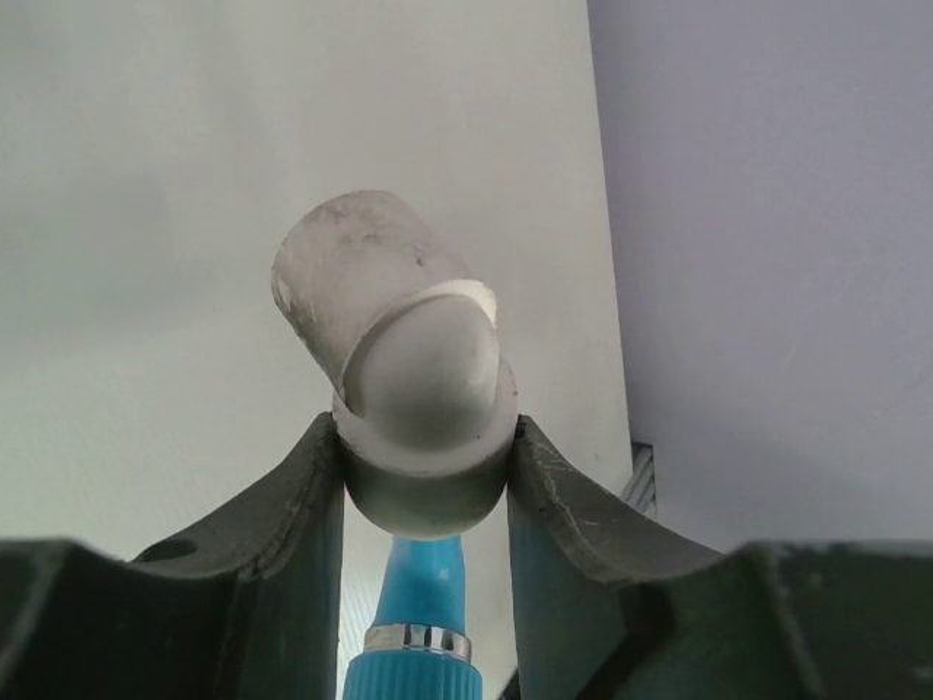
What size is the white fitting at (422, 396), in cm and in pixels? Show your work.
True size ~ 7.4 cm
Opposite edges: (345, 196), (472, 523)
Size in the image = sqrt((472 - 345)**2 + (523 - 196)**2) = 351 px
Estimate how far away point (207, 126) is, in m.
0.269
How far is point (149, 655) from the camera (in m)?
0.044
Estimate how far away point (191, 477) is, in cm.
27.1
